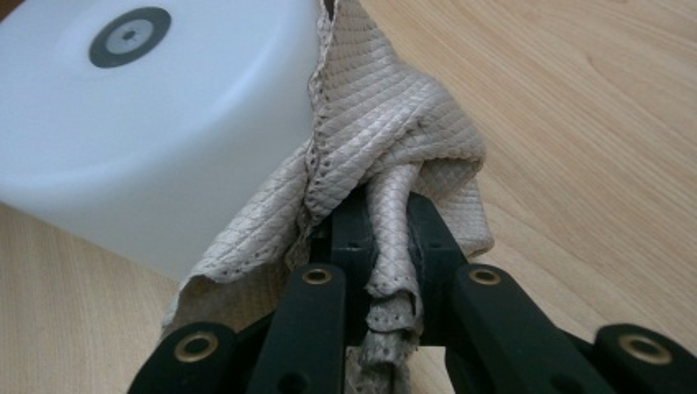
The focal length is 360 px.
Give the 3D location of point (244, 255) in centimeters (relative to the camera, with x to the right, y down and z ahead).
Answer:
(-2.2, 1.2, 7.6)

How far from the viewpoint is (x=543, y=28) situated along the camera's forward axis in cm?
21.5

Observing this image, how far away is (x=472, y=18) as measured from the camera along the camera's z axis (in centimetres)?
23.0

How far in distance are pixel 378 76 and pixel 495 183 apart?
0.108 metres

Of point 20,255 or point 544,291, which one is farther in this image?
point 20,255

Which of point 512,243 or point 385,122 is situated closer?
point 385,122

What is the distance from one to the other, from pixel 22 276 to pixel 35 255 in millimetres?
13

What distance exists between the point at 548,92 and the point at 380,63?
144 millimetres

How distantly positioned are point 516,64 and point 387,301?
0.186m

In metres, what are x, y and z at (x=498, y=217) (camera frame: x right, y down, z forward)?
(0.070, 0.010, 0.165)

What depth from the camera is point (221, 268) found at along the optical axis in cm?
7.3

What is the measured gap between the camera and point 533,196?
0.548ft

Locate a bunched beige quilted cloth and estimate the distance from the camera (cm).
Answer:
[395,130], 8.8 cm

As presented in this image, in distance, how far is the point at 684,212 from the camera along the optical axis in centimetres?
15.1

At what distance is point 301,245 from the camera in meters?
0.089

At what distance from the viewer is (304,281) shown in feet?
0.222

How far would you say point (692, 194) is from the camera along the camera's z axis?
15.4 cm

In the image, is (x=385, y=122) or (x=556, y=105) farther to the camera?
(x=556, y=105)
